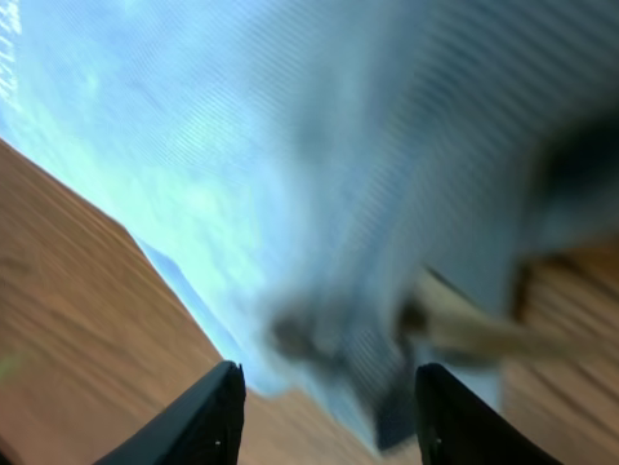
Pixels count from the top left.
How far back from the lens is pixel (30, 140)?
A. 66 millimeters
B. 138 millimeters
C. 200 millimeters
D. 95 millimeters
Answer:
C. 200 millimeters
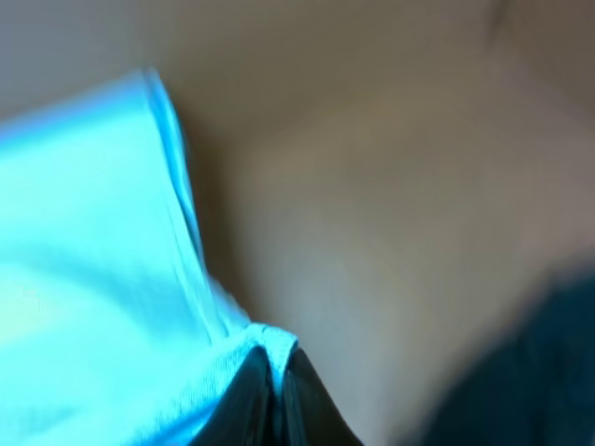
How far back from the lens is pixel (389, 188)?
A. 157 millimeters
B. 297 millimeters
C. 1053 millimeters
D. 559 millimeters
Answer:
D. 559 millimeters
